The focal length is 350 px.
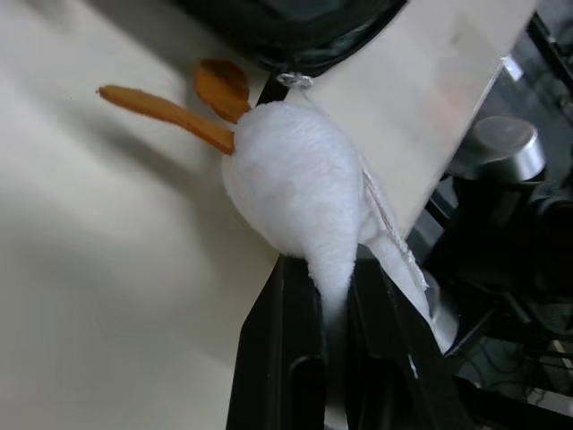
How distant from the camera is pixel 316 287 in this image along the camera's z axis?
0.07m

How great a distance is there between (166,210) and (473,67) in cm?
18.5

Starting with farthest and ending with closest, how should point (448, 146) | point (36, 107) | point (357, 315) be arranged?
point (448, 146)
point (36, 107)
point (357, 315)

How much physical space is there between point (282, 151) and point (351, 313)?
0.118 feet

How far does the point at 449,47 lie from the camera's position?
0.616 feet

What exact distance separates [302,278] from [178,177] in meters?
0.06

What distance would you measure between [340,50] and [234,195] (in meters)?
0.09

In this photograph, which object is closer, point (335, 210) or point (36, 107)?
point (335, 210)

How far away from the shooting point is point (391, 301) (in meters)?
0.07

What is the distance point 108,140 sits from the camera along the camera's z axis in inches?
4.07

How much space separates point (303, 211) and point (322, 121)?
0.02 meters

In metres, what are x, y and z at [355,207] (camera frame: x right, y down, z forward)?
(0.014, -0.001, 0.075)

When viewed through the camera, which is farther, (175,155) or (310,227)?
(175,155)

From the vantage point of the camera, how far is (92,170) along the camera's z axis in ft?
0.33

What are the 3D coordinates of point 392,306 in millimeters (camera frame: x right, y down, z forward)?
(19, 17, 64)

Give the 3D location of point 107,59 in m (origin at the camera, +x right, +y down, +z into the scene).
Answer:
(-0.054, -0.047, 0.106)

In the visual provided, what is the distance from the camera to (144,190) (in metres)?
0.10

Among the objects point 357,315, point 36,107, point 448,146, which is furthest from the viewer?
point 448,146

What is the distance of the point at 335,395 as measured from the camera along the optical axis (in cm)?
6.8

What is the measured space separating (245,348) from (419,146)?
14.5cm

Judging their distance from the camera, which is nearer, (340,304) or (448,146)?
(340,304)

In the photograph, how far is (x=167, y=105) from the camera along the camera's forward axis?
0.09 m

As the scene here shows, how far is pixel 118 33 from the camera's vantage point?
0.11 metres
